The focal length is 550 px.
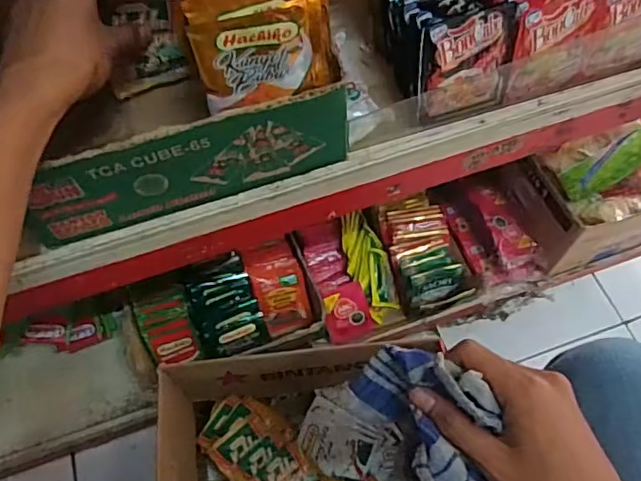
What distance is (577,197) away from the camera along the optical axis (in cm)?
79.3

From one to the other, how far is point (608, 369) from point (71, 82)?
1.341 ft

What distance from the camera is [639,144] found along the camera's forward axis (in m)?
0.760

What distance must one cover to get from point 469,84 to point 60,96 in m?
0.303

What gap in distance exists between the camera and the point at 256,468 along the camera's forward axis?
0.692 metres

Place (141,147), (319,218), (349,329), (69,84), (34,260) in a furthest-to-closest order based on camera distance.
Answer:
(349,329) > (319,218) > (34,260) > (141,147) > (69,84)

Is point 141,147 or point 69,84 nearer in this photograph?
point 69,84

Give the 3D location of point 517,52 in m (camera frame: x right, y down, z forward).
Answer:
(0.159, -0.152, 0.450)

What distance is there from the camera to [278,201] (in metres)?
0.461

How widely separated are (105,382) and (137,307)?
0.491 feet

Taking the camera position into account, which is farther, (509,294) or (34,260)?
(509,294)

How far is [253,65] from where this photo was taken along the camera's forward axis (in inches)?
13.81

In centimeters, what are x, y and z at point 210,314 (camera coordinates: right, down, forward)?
(-15.5, 10.5, 77.2)

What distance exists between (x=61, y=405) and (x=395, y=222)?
0.566 m

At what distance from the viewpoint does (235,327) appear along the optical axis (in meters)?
0.722

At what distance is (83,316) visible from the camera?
0.791 metres

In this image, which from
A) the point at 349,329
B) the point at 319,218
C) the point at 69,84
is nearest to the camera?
the point at 69,84

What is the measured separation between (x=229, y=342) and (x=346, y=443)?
0.652 ft

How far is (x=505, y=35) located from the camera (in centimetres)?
43.1

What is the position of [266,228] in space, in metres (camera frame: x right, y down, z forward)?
(-0.048, -0.010, 0.494)

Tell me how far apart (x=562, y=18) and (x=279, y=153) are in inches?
9.74

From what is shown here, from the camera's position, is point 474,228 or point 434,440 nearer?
point 434,440

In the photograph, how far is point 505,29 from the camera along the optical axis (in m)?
0.427
